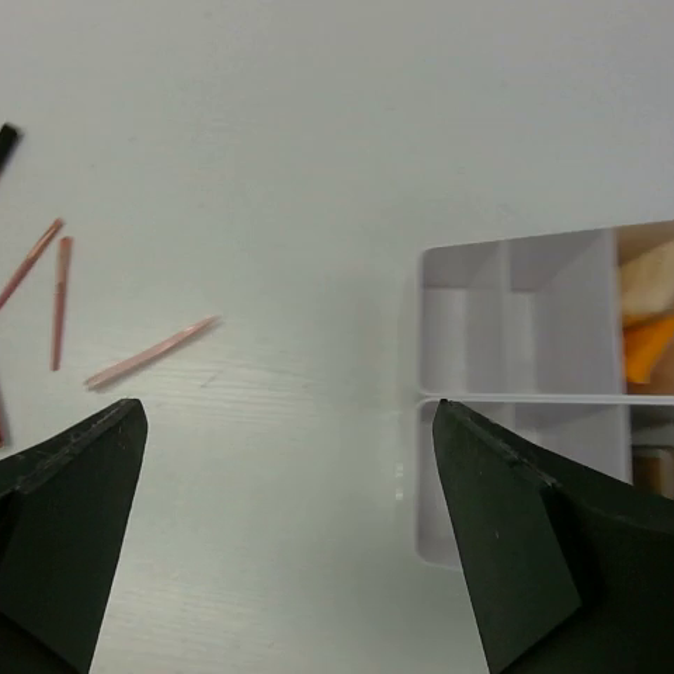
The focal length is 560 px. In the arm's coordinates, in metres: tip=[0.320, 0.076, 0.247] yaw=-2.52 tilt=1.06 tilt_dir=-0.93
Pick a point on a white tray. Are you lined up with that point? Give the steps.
White tray: pixel (517, 398)
Where the gripper would land if lowered vertically: (304, 437)
Offset right in the image: about 0.117 m
Offset up in the image: about 0.018 m
Image right, in the arm's axes = (cos(yaw), sin(yaw)) = (cos(-2.52), sin(-2.52)) = (-0.813, -0.582)
Image up, in the arm's axes = (-sin(yaw), cos(yaw)) = (0.582, -0.813)
Move = offset right * image right + offset up * image up = 0.117 * (-0.813, -0.582) + 0.018 * (0.582, -0.813) = (-0.085, -0.083) m
New position = tip + move = (0.320, 0.076) + (-0.085, -0.083) = (0.235, -0.007) m
Length of the move = sqrt((-0.085)^2 + (-0.083)^2) = 0.119 m
Lined up (within 0.02 m)? 0.119 >= 0.02, so no
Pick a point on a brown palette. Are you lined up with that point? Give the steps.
Brown palette: pixel (670, 471)
Where the gripper would land if lowered vertically: (304, 437)
Offset right in the image: about 0.171 m
Offset up in the image: about -0.019 m
Image right, in the arm's axes = (cos(yaw), sin(yaw)) = (cos(-2.52), sin(-2.52)) = (-0.813, -0.582)
Image up, in the arm's axes = (-sin(yaw), cos(yaw)) = (0.582, -0.813)
Move = offset right * image right + offset up * image up = 0.171 * (-0.813, -0.582) + (-0.019) * (0.582, -0.813) = (-0.150, -0.084) m
New position = tip + move = (0.320, 0.076) + (-0.150, -0.084) = (0.170, -0.008) m
Length of the move = sqrt((-0.150)^2 + (-0.084)^2) = 0.172 m
Lined up (within 0.02 m)? 0.172 >= 0.02, so no
